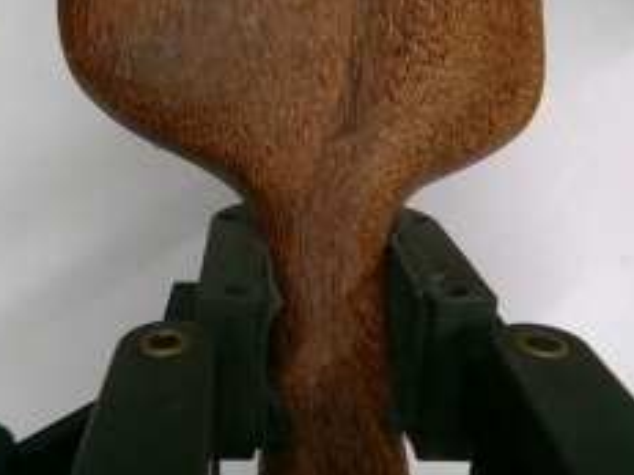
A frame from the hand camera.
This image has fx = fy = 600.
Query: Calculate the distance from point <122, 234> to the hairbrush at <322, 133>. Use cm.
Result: 12.8
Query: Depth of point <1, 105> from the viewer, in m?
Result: 0.197
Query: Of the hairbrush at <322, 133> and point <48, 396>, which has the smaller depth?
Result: hairbrush at <322, 133>
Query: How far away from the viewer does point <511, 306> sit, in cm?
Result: 20.2
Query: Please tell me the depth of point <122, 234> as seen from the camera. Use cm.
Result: 19.0
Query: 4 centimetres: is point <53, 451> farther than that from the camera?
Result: yes
